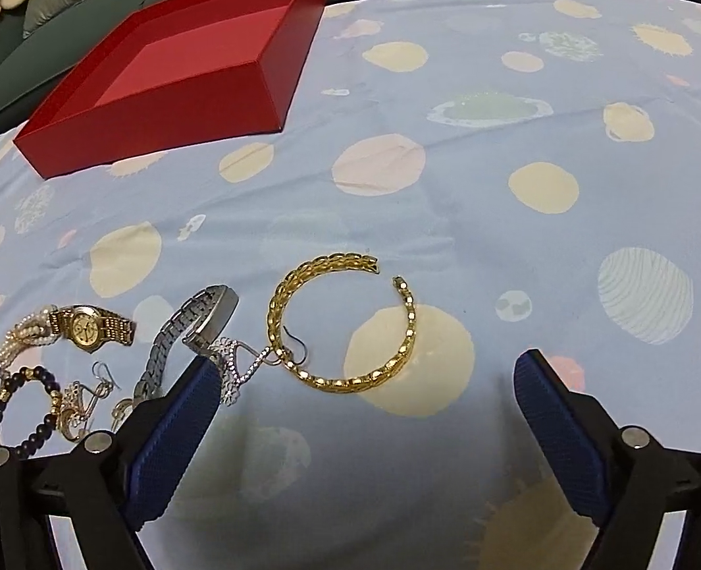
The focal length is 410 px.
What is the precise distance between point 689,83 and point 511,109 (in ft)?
0.55

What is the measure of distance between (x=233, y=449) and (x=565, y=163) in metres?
0.20

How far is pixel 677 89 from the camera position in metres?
0.19

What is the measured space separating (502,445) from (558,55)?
26.2 cm

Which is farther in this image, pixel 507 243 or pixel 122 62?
pixel 122 62

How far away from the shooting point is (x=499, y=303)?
5.88 inches

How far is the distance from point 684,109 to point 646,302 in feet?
0.55

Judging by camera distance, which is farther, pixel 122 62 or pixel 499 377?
pixel 122 62

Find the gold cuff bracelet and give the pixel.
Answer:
(341, 332)

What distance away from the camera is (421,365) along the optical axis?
0.14 metres

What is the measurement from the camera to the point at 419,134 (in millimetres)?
207

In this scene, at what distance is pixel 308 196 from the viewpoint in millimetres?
198

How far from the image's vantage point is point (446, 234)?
171 mm

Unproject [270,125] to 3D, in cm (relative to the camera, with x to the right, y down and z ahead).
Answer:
(-4.9, -9.5, 22.7)

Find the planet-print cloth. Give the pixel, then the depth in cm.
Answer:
(562, 223), 16.1 cm

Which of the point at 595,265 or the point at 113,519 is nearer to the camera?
the point at 113,519

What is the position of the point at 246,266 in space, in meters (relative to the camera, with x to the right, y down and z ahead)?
(-0.048, -0.008, 0.182)

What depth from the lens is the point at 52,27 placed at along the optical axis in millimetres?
770

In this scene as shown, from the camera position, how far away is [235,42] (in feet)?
1.05
